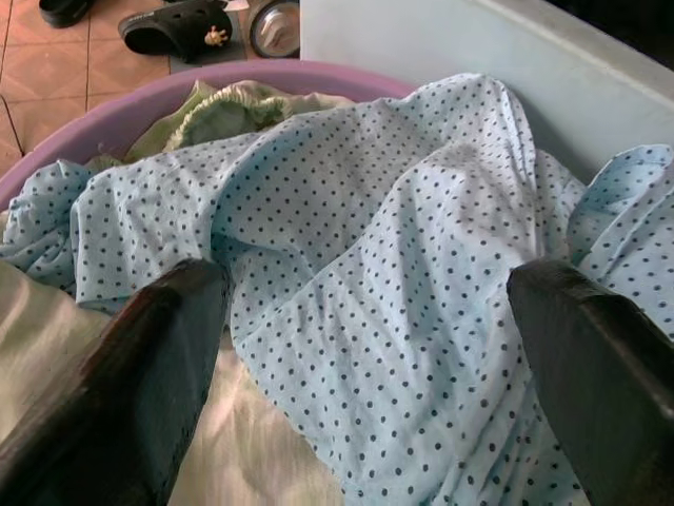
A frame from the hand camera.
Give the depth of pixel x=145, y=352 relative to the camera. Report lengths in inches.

About 2.5 inches

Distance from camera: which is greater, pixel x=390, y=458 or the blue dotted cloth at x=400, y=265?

The blue dotted cloth at x=400, y=265

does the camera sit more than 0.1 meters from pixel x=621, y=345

Nope

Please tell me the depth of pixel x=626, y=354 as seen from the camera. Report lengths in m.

About 0.063 meters

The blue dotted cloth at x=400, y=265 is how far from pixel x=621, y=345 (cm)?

About 9.9 centimeters

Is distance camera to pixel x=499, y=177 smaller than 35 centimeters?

Yep

